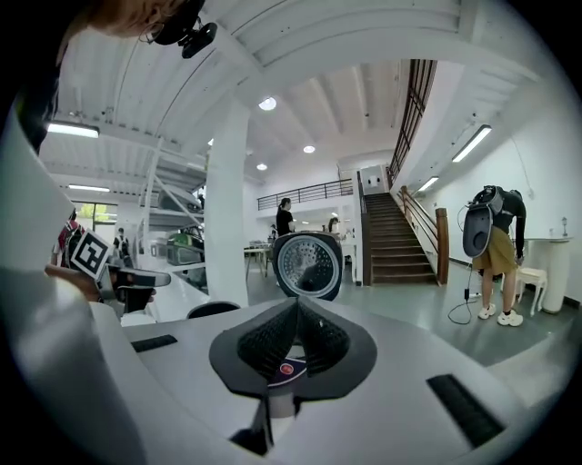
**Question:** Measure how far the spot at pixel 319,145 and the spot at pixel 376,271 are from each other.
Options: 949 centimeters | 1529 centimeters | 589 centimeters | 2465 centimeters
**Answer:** 589 centimeters

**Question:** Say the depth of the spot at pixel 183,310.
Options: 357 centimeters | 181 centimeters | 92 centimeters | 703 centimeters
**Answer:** 92 centimeters

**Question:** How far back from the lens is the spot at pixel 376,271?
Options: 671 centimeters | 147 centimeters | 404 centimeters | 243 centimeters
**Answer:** 243 centimeters

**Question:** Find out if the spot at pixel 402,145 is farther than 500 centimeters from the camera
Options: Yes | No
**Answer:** No

